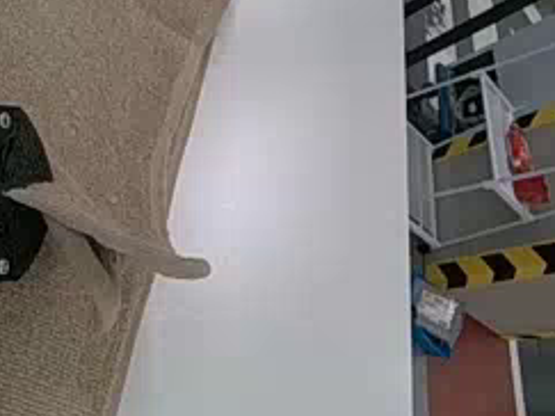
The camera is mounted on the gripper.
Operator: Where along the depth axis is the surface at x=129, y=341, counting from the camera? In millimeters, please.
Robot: roughly 239 millimeters
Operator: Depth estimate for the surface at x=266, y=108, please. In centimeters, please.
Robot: roughly 38.2 centimeters
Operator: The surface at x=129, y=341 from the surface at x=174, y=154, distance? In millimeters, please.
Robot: roughly 111 millimeters
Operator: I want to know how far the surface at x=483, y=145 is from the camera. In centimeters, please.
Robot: roughly 240.2 centimeters
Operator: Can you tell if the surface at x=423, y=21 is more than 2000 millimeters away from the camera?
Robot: yes
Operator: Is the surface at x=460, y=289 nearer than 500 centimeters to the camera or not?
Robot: yes
